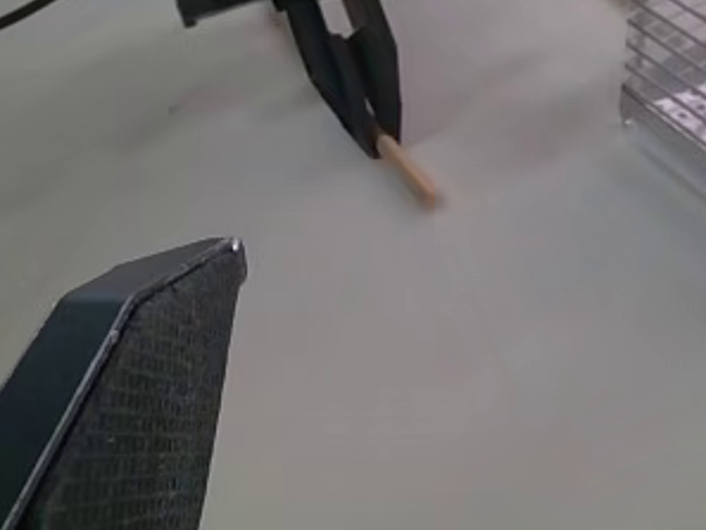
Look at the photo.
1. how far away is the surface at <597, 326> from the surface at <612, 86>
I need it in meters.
~0.14 meters
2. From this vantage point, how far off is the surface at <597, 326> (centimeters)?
~31 centimeters
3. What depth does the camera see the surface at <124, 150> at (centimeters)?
~41 centimeters
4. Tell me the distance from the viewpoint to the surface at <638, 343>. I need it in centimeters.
~31 centimeters
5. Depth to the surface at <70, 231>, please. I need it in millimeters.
~381 millimeters
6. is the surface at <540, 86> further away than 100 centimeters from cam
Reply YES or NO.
NO
